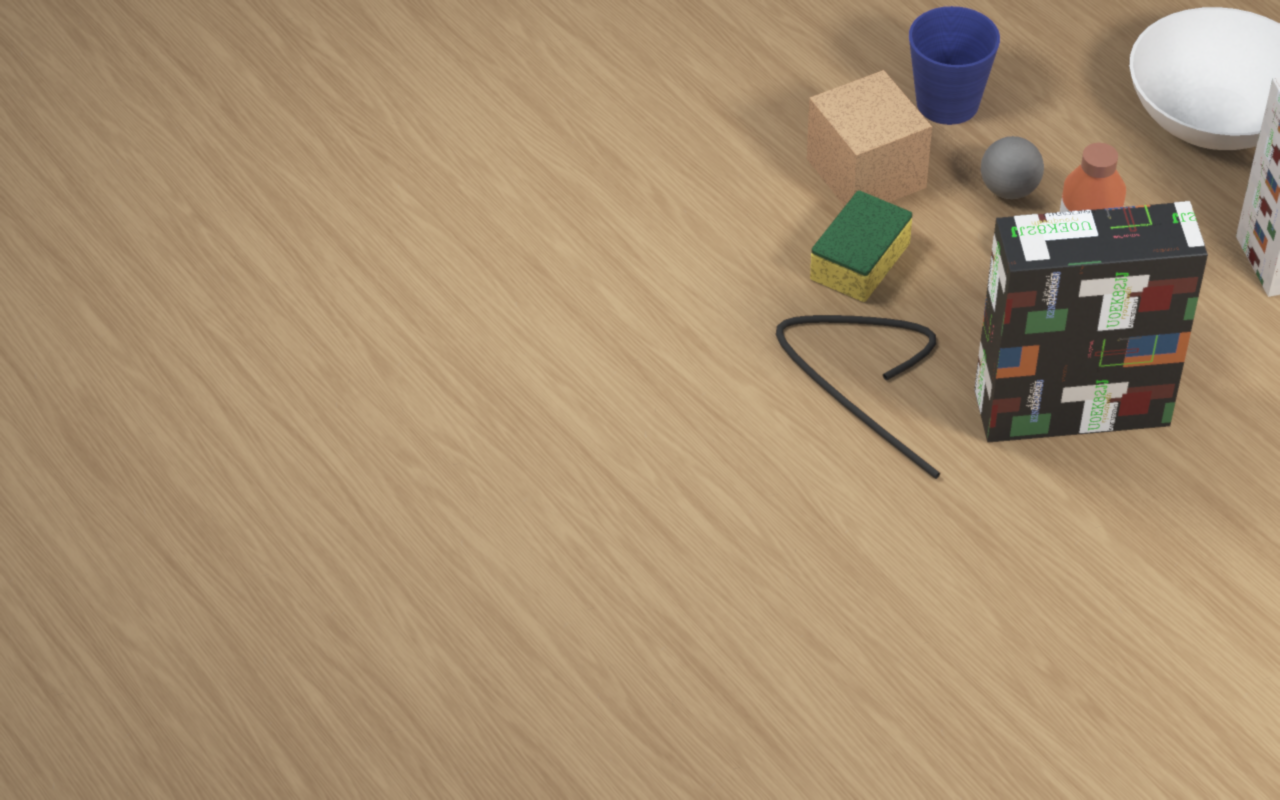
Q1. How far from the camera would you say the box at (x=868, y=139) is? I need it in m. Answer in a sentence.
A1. Relative to the camera, the box at (x=868, y=139) sits at a depth of 2.28 metres.

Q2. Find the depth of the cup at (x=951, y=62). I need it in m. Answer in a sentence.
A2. Relative to the camera, the cup at (x=951, y=62) sits at a depth of 2.42 metres.

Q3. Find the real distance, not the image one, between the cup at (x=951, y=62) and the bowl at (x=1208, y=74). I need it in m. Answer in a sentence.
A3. The bowl at (x=1208, y=74) lies at a distance from the cup at (x=951, y=62) of about 0.24 metres.

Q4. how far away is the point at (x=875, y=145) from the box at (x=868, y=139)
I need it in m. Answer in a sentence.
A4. Taking depth into account, the box at (x=868, y=139) and the point at (x=875, y=145) are 0.01 metres apart.

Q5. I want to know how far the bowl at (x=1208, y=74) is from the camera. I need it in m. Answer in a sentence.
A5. From the viewpoint of this photo, the bowl at (x=1208, y=74) is 2.43 metres away.

